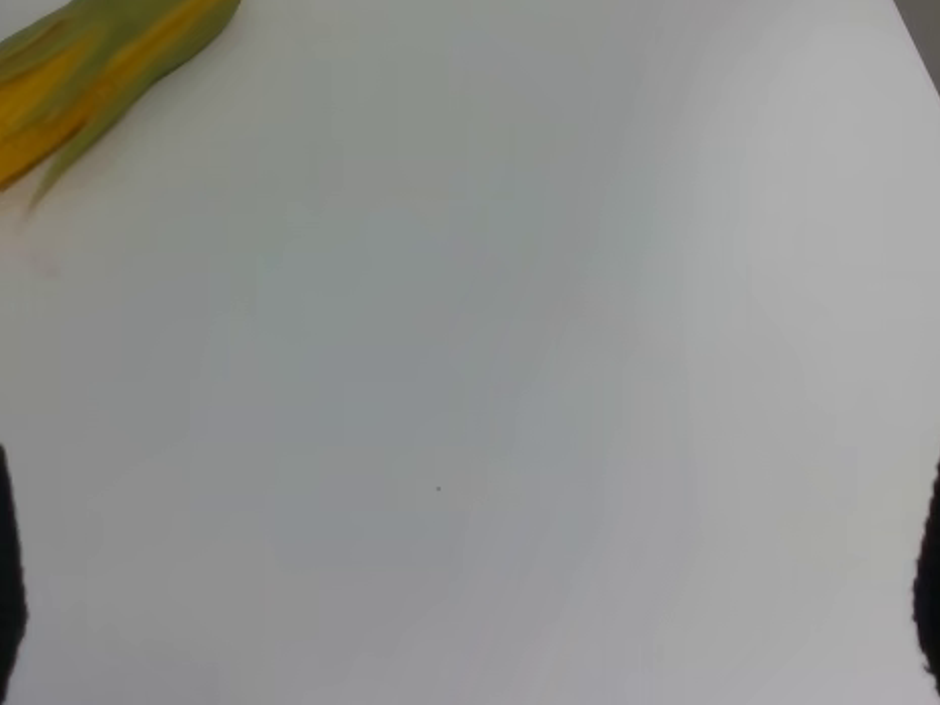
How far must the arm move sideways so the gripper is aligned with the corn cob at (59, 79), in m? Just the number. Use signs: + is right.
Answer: -0.154
